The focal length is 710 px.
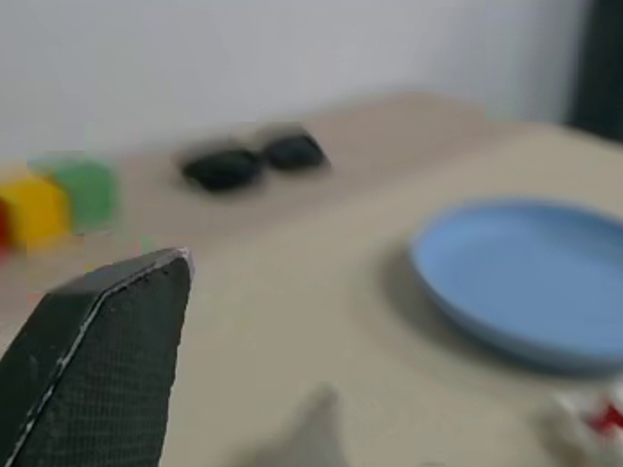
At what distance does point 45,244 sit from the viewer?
49.5 cm

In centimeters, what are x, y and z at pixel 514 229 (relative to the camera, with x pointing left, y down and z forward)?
(-15.0, -0.3, 51.6)

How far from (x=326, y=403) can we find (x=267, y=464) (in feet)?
0.224

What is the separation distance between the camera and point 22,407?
6.5 centimetres

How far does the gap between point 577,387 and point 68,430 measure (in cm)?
34.9

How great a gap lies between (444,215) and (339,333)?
13.8 centimetres

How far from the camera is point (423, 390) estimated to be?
363 mm

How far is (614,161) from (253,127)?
0.381m

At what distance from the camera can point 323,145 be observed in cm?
70.7

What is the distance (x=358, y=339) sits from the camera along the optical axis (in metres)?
0.404

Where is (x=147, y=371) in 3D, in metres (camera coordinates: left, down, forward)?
(0.019, 0.016, 0.087)

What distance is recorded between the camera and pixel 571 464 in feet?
1.051

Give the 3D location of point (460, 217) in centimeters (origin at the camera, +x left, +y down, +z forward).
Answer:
(-10.8, -1.2, 50.6)

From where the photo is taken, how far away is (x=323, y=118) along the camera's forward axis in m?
0.784

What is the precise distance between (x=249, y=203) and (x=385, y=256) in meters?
0.132

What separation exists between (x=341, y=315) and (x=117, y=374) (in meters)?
0.350

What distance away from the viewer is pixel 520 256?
486mm

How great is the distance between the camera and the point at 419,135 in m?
0.753
